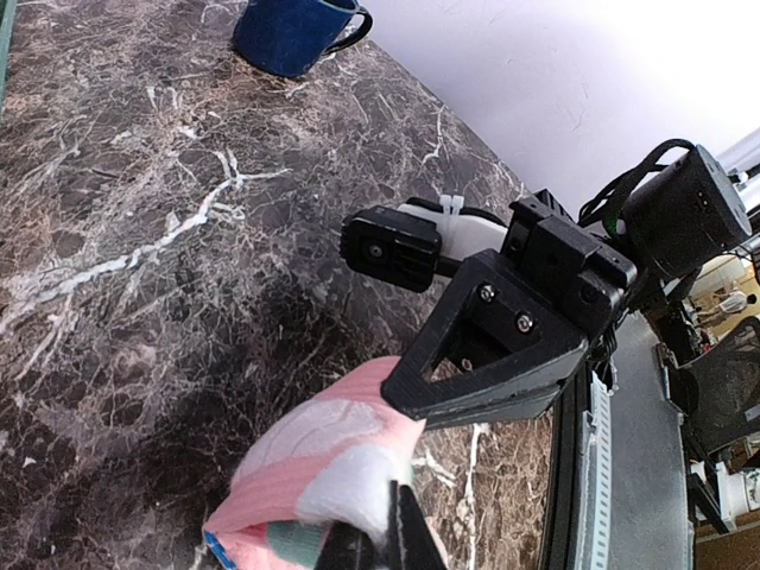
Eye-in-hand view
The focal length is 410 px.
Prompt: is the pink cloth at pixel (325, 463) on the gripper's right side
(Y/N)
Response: N.

